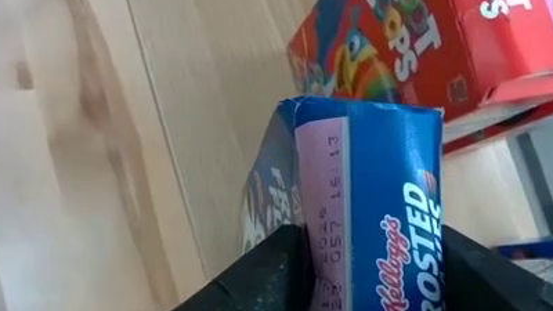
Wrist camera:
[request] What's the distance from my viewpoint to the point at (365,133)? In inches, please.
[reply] ~3.6in
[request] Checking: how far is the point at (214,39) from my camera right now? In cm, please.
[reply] ~22.9cm
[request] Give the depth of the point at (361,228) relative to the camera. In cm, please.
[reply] ~8.6cm
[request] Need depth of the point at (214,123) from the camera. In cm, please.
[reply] ~21.9cm
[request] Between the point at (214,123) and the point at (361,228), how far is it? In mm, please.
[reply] ~143mm
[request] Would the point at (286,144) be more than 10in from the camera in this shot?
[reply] no
